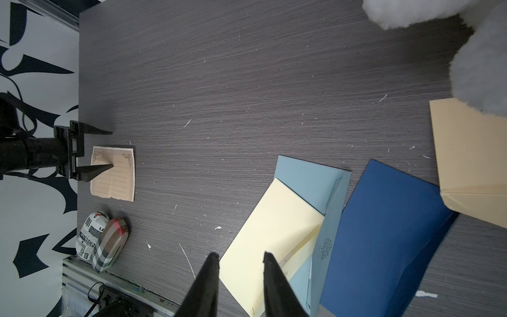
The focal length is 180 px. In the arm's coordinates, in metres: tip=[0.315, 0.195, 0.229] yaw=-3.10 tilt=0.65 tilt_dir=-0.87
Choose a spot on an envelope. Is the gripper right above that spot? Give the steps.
Envelope: pixel (319, 183)
Where the gripper would land: (301, 198)
Offset right in the image ≈ 0.028 m
Offset up in the image ≈ 0.024 m
Image right, in the arm's axes = (cos(yaw), sin(yaw)) = (cos(-3.10), sin(-3.10)) = (-0.999, -0.042)
Image up, in the arm's axes = (-sin(yaw), cos(yaw)) = (0.042, -0.999)
Move = offset right × image right + offset up × image up = 0.028 × (-0.999, -0.042) + 0.024 × (0.042, -0.999) = (-0.027, -0.025) m
Goal = tip + move = (0.315, 0.195) + (-0.027, -0.025) = (0.288, 0.170) m
Distance to move = √((-0.027)² + (-0.025)²) = 0.037 m
Lined up (within 0.02 m)? 0.037 ≥ 0.02, so no
